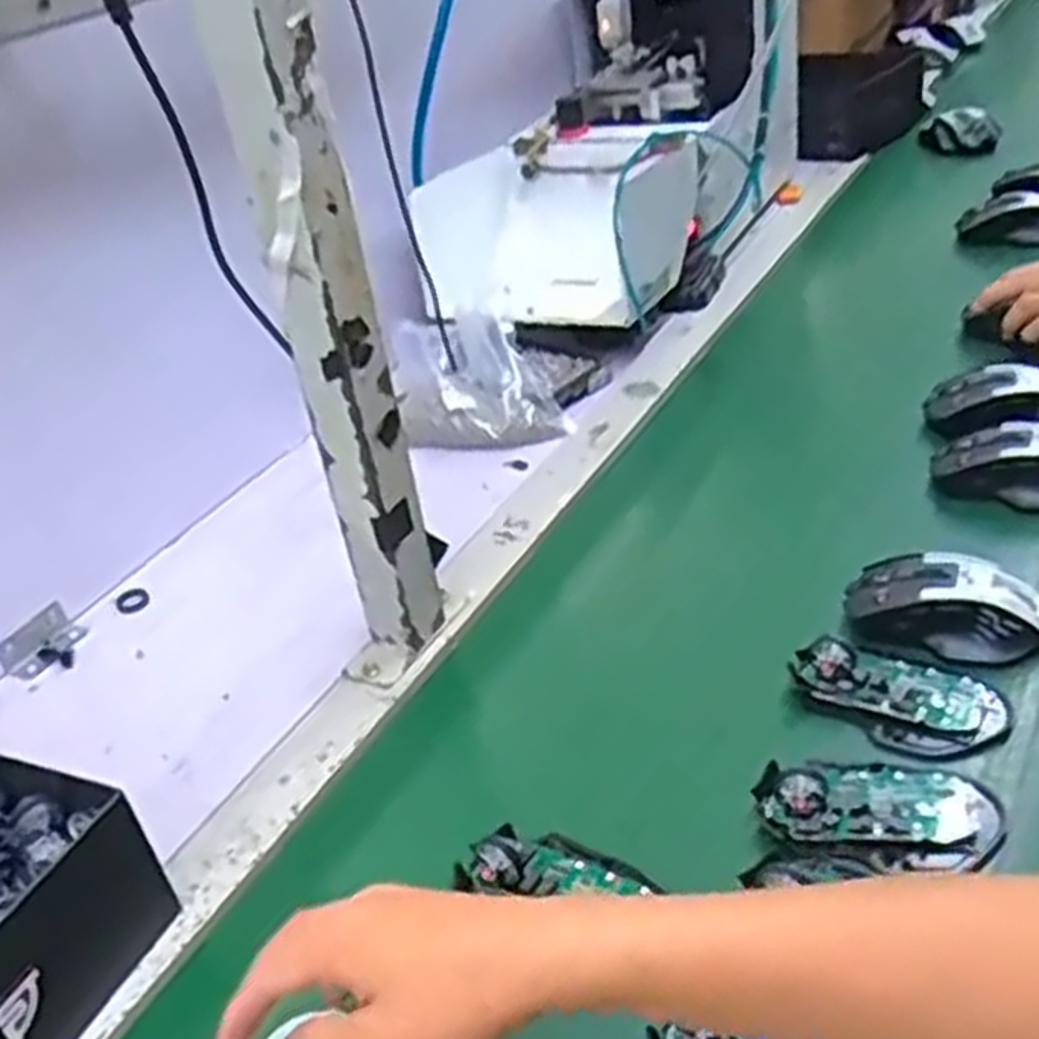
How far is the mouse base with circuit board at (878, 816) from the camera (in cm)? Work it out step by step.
Edge pixels: (757, 814), (1004, 819)
True size ≈ 12.4 cm
Size in the image = √((1004 − 757)² + (819 − 814)²) = 247 px
Focal length ≈ 1100 px
Distance from the camera = focal length × true size / size in the image = 1100 × 12.4 / 247 = 55.2 cm
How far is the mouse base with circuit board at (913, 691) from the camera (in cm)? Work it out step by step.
Edge pixels: (788, 667), (1010, 732)
True size ≈ 12.9 cm
Size in the image = √((1010 − 788)² + (732 − 667)²) = 231 px
Distance from the camera = focal length × true size / size in the image = 1100 × 12.9 / 231 = 61.4 cm
